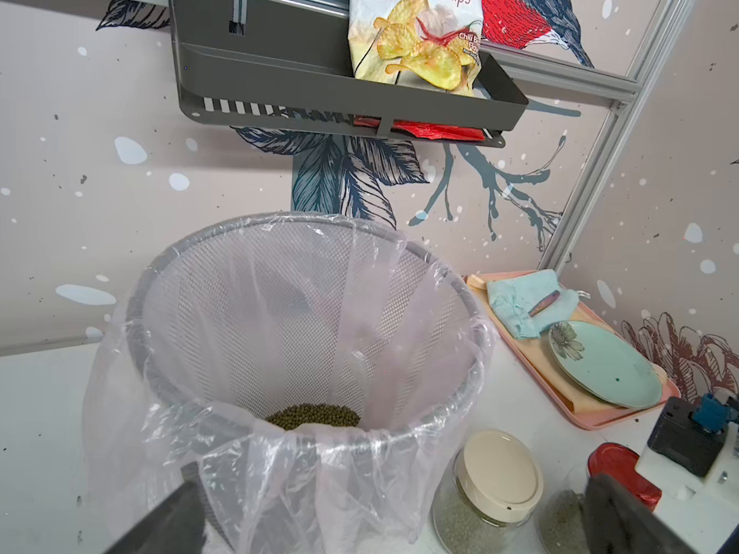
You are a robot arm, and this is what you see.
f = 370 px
Q: Could you estimate how far the beige-lid jar @ [484, 500] is from the camera (cm)?
A: 33.2 cm
Q: What is the distance between the camera and the spot at [594, 283] (cm)?
A: 85.1 cm
Q: Is the red-lid jar @ [560, 529] more in the foreground than the grey bin @ [179, 280]? Reply YES or NO.
A: NO
Q: Estimate how far the red-lid jar @ [560, 529] lies from the grey bin @ [179, 280] in the physical scene. (Unit: cm)
A: 43.6 cm
Q: Which is the more faraway one, the spot at [368, 526] or the spot at [342, 284]?
A: the spot at [342, 284]
